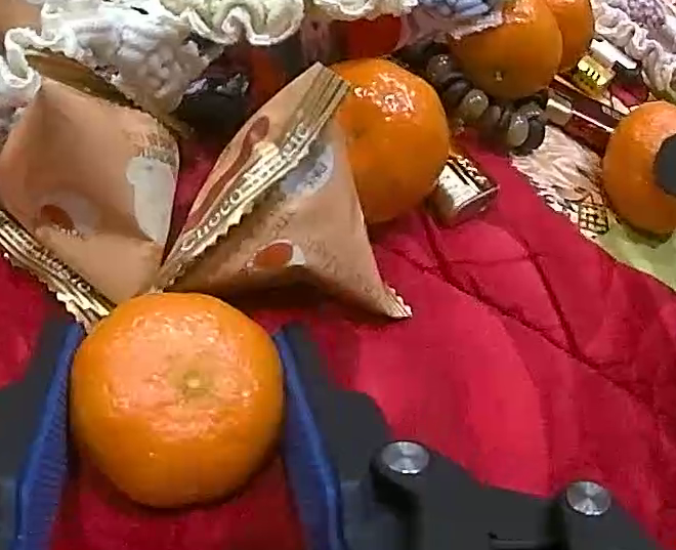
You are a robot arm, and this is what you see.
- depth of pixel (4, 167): 10.8 cm.
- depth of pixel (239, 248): 12.3 cm.
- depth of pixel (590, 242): 18.1 cm.
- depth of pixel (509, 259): 16.8 cm.
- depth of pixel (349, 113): 14.1 cm.
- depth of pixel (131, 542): 10.3 cm.
